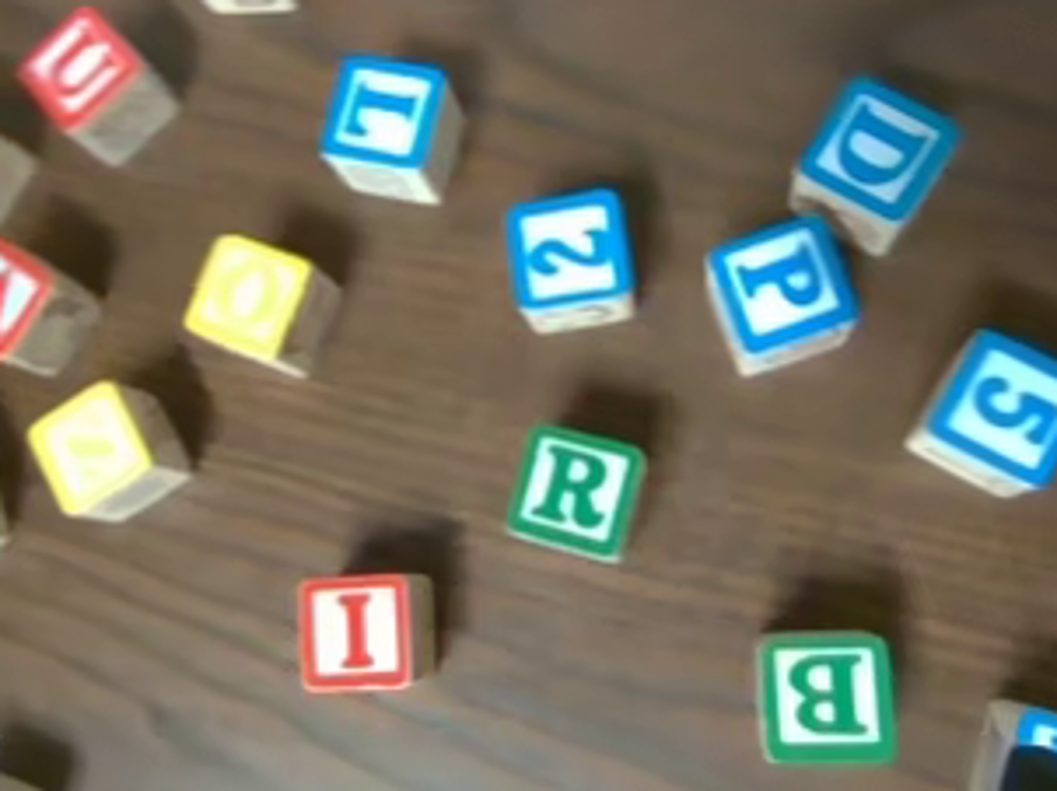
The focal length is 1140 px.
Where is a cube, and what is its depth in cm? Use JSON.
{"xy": [866, 173], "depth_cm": 28.7}
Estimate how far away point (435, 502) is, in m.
0.333
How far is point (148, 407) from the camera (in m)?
0.341
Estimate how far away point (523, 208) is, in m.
0.305
